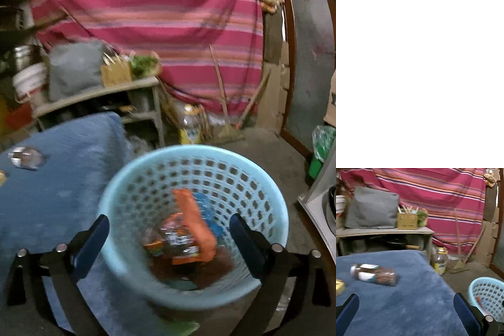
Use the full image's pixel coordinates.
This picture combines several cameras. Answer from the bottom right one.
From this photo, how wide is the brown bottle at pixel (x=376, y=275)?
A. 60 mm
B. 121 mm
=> A. 60 mm
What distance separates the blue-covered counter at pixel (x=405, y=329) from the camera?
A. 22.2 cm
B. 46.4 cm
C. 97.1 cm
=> A. 22.2 cm
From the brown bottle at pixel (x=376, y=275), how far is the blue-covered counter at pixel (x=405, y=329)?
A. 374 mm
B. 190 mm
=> B. 190 mm
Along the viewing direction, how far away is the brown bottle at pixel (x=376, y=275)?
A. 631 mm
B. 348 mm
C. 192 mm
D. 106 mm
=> B. 348 mm
